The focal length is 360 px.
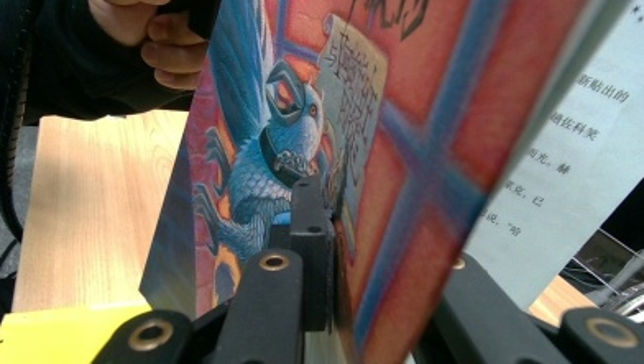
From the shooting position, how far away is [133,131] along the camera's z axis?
469 millimetres

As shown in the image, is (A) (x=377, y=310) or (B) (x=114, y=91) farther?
(B) (x=114, y=91)

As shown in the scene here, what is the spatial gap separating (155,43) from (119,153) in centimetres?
25.4

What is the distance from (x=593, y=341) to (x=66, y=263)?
13.13 inches

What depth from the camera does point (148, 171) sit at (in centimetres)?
40.9

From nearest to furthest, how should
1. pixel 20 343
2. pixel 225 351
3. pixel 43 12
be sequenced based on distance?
pixel 225 351 < pixel 20 343 < pixel 43 12

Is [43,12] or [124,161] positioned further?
[124,161]

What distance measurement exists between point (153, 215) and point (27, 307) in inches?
5.14

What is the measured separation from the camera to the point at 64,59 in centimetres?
21.8

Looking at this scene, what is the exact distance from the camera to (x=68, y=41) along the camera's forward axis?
0.688ft

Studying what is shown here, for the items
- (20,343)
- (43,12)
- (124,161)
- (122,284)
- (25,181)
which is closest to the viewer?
(20,343)

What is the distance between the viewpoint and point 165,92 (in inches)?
9.97

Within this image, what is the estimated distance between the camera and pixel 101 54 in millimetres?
217

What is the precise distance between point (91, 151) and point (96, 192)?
0.080m

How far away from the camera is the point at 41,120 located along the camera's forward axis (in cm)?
42.3

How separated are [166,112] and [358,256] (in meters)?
0.549

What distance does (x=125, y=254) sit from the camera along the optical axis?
30.3 centimetres

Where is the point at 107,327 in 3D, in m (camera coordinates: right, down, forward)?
(-0.119, 0.081, 0.194)

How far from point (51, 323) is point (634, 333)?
23.7 centimetres

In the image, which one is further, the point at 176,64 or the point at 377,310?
the point at 176,64

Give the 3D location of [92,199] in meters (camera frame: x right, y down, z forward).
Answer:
(-0.226, 0.017, 0.345)

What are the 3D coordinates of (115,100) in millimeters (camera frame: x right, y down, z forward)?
(-153, -60, 258)

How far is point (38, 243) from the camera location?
0.931ft
